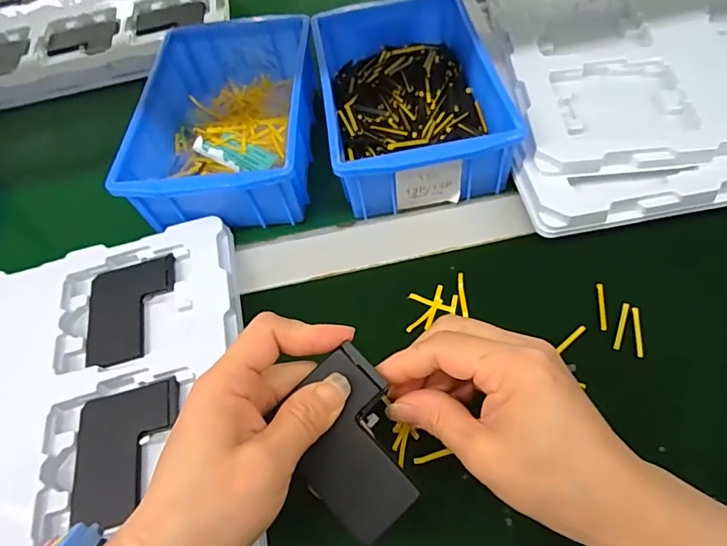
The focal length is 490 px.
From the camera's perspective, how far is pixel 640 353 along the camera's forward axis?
0.29 meters

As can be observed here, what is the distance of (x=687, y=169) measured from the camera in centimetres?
33.2

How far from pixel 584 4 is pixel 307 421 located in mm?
448

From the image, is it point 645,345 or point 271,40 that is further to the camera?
point 271,40

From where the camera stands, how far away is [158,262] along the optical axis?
14.52 inches

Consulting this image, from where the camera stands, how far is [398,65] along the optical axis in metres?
0.45

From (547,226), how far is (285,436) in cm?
22.7

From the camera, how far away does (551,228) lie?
0.33 meters

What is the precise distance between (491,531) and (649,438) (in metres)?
0.10

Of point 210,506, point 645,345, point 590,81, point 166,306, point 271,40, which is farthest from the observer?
point 271,40

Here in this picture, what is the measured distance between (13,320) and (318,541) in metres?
0.26

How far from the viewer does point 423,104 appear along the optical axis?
1.413 ft

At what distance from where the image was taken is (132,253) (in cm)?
37.3

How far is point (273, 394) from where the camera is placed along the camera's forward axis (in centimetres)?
23.8

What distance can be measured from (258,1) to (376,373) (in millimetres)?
576

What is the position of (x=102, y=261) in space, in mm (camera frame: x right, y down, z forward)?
(-195, -8, 375)

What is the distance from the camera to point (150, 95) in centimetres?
41.1

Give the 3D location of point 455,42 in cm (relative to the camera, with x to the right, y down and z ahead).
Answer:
(8.9, -21.9, 46.4)

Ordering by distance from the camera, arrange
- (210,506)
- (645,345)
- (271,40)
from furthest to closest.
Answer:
(271,40) → (645,345) → (210,506)

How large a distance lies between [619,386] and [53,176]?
540 millimetres

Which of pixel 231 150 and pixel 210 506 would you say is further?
pixel 231 150

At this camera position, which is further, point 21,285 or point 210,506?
point 21,285

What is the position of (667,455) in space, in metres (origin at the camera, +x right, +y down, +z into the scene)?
(0.168, 0.101, 0.261)
